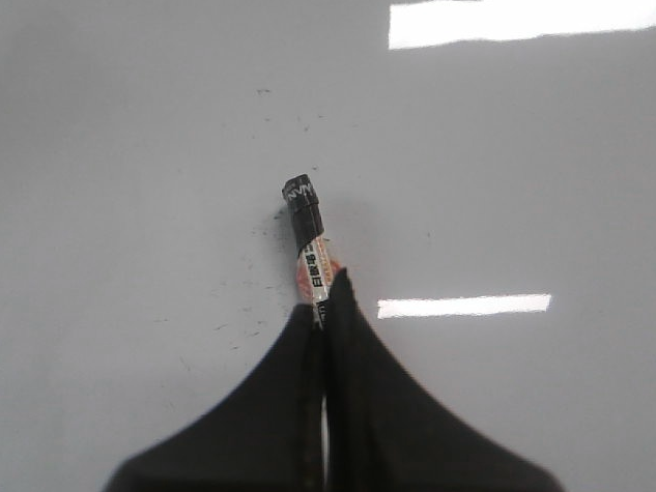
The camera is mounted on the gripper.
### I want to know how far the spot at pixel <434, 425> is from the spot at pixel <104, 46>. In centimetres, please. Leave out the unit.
39.4

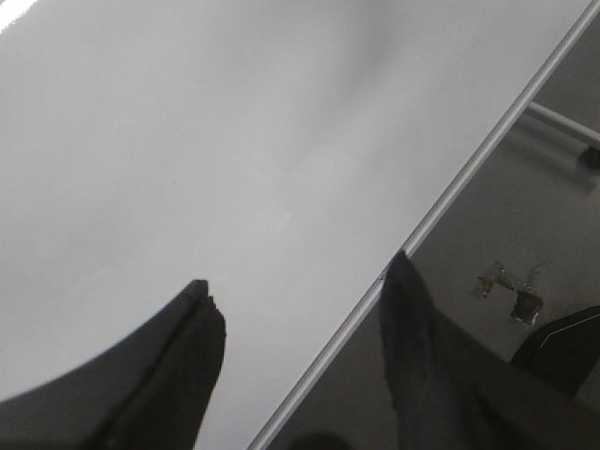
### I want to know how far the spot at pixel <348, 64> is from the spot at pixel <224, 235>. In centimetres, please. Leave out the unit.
15.9

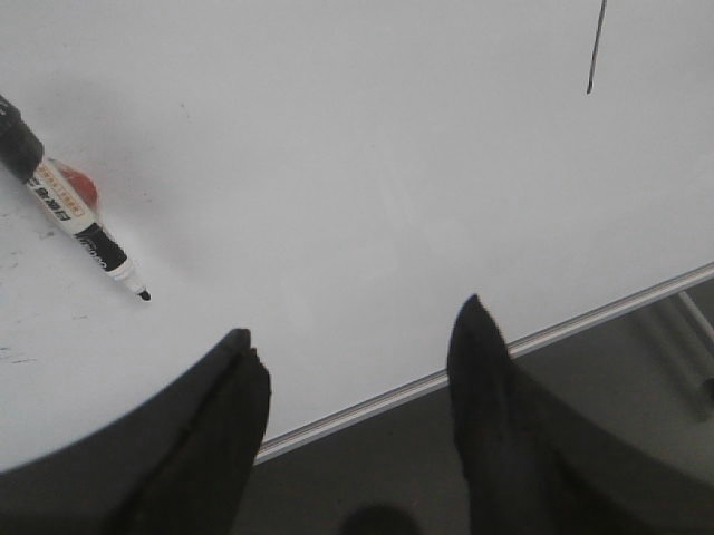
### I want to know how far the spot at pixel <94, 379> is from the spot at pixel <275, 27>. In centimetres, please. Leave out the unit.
24.7

